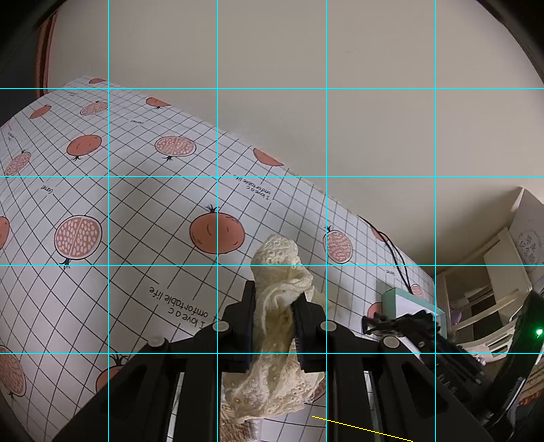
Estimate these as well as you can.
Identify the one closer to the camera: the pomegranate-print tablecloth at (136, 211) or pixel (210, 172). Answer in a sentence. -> Between the pomegranate-print tablecloth at (136, 211) and pixel (210, 172), the one that comes first in depth is the pomegranate-print tablecloth at (136, 211).
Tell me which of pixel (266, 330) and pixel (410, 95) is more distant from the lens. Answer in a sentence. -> In terms of distance to the camera, between pixel (266, 330) and pixel (410, 95) the larger belongs to pixel (410, 95).
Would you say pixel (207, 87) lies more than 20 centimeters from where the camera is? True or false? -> True
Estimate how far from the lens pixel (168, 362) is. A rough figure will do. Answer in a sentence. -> Seen from the camera, pixel (168, 362) lies at a depth of 6 centimeters.
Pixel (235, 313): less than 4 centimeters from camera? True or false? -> False
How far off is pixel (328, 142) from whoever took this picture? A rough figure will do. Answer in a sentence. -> Pixel (328, 142) is at a depth of 40 centimeters.
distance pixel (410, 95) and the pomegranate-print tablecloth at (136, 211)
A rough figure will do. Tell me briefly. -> Straight-line distance, pixel (410, 95) to the pomegranate-print tablecloth at (136, 211): 50 centimeters.
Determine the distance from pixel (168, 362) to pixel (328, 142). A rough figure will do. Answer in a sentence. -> The segment joining pixel (168, 362) and pixel (328, 142) has a length of 45 centimeters.
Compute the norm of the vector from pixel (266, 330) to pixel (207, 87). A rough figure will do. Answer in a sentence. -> The vector from pixel (266, 330) to pixel (207, 87) has a length of 50 centimeters.
